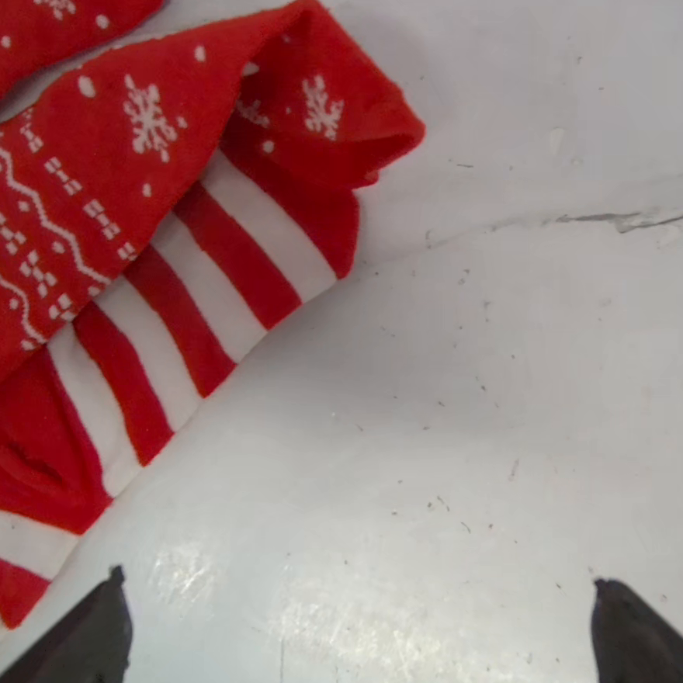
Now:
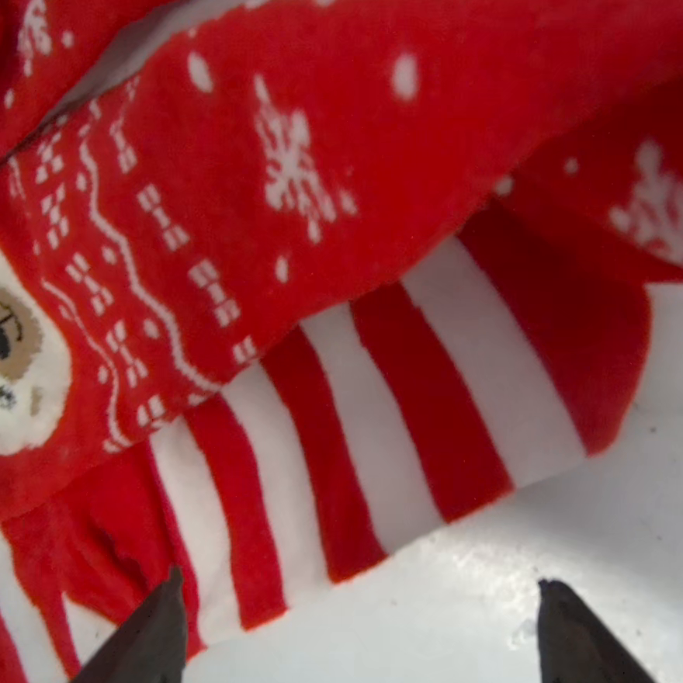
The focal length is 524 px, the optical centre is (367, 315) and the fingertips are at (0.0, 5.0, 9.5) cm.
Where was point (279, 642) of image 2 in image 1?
[172, 461]
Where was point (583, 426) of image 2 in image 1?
[331, 260]
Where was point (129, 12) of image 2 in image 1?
[24, 69]
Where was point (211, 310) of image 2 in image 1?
[100, 230]
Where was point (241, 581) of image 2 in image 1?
[135, 433]
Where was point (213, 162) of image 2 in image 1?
[98, 135]
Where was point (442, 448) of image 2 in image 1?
[256, 288]
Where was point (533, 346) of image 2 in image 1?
[297, 223]
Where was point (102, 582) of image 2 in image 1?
[14, 482]
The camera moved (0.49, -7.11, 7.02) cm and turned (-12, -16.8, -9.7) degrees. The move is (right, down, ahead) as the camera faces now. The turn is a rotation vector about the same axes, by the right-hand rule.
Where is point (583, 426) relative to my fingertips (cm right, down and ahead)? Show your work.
Same point in image 1: (331, 260)
Lens distortion: small
With the camera's turn undone = (331, 260) rotated by (12, 16.8, 9.7) degrees = (509, 149)
Shift in y = 149 - 426 = -277 px
Pixels from centre = 149 - 315 = -166 px
Depth = (focal length * move down - pixels from centre * move ahead) / shift = (524 * (-7.11) - (-166) * 7.02) / (-277) = (-3725.64 - (-1165.32)) / (-277) = -2560.32 / (-277) = 9.2 cm
Right of the camera ~ 3.8 cm
Down from the camera ~ 1.8 cm
Offset = (right, down, depth) - fingertips = (3.8, 1.8, 9.2) - (0.0, 5.0, 9.5) = (3.8, -3.2, -0.3) cm
Between the fingers? no
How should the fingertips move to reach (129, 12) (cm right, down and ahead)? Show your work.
Same point in image 1: (24, 69)
Lens distortion: small
With the camera's turn undone = (24, 69) rotated by (12, 16.8, 9.7) degrees = (236, -82)
Shift in x = 236 - 129 = 107 px
Pixels from centre = 236 - 367 = -131 px
Depth = (focal length * move right - pixels from centre * move ahead) / shift = (524 * 0.49 - (-131) * 7.02) / 107 = (256.76 - (-919.62)) / 107 = 1176.38 / 107 = 11.0 cm
Right of the camera ~ -5.0 cm
Down from the camera ~ -6.0 cm
Offset = (right, down, depth) - fingertips = (-5.0, -6.0, 11.0) - (0.0, 5.0, 9.5) = (-5.0, -11.0, 1.5) cm
Between the fingers? no
